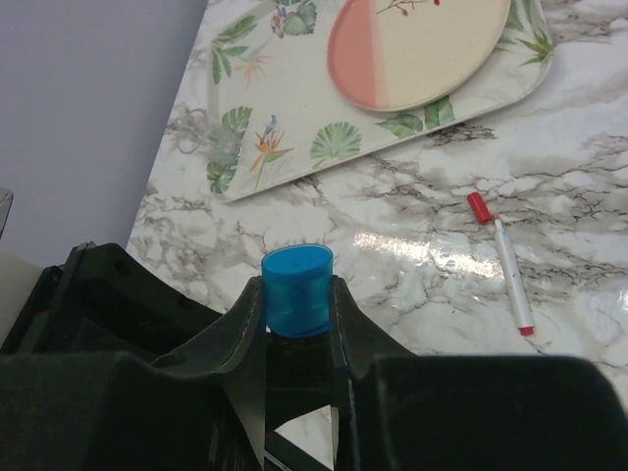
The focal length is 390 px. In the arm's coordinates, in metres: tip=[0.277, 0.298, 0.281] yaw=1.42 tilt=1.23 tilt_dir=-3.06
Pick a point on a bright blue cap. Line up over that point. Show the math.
Bright blue cap: at (297, 272)
Where the gripper would land: (459, 324)
Gap right in the picture ≈ 0.012 m (measured parallel to the ground, though from here the point appears left of the landing spot)
Gap up in the picture ≈ 0.002 m
Picture right, in the arm's axes = (cos(yaw), sin(yaw)) = (cos(1.42), sin(1.42)) = (0.150, 0.989)
Picture up, in the arm's axes = (-sin(yaw), cos(yaw)) = (-0.989, 0.150)
Move = gap right · picture right + gap up · picture up = 0.012 · (0.150, 0.989) + 0.002 · (-0.989, 0.150) = (0.000, 0.012) m
Goal = tip + move = (0.277, 0.298) + (0.000, 0.012) = (0.277, 0.310) m
Distance to move = √(0.000² + 0.012²) = 0.012 m
Lined up before the move (within 0.02 m)? 0.012 < 0.02, so yes
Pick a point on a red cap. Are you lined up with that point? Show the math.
Red cap: at (483, 215)
Where the gripper would land: (459, 324)
Gap right in the picture ≈ 0.036 m
Gap up in the picture ≈ 0.098 m
Picture right, in the arm's axes = (cos(yaw), sin(yaw)) = (cos(1.42), sin(1.42)) = (0.150, 0.989)
Picture up, in the arm's axes = (-sin(yaw), cos(yaw)) = (-0.989, 0.150)
Move = gap right · picture right + gap up · picture up = 0.036 · (0.150, 0.989) + 0.098 · (-0.989, 0.150) = (-0.092, 0.050) m
Goal = tip + move = (0.277, 0.298) + (-0.092, 0.050) = (0.185, 0.348) m
Distance to move = √((-0.092)² + 0.050²) = 0.105 m
Lined up (within 0.02 m)? 0.105 ≥ 0.02, so no
